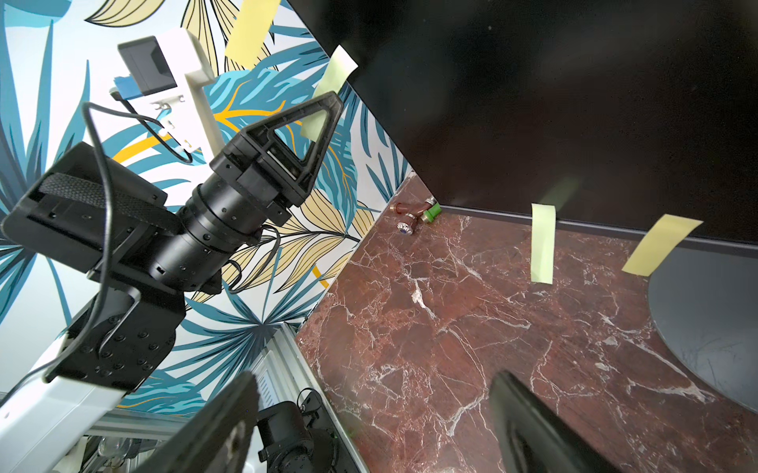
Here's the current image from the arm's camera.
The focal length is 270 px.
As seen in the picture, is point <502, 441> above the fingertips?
No.
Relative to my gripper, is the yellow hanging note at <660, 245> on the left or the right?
Right.
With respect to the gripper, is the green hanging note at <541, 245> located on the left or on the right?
Right.
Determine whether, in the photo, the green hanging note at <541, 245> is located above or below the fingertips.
Above.
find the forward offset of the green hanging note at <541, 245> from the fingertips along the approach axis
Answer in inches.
Approximately 6.5 in.
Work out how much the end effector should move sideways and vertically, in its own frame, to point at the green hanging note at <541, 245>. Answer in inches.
Right 6.4 in and down 1.5 in.
